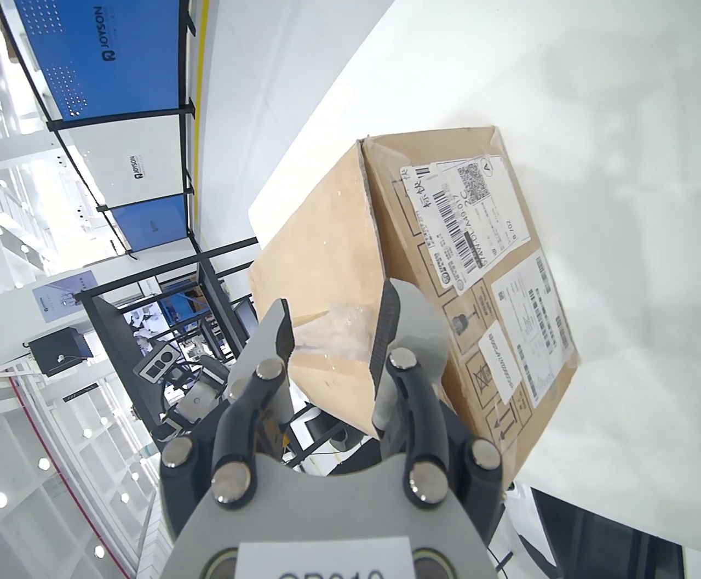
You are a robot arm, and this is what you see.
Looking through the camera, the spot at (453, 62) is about 9 inches away.
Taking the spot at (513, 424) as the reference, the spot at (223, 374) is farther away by 9 inches.
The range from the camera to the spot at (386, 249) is 6 inches.
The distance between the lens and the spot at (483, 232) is 7 inches.
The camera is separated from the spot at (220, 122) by 68 inches.
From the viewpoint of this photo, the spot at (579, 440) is 11 inches away.
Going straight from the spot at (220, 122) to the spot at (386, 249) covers 85 inches.
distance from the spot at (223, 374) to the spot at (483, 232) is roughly 15 inches
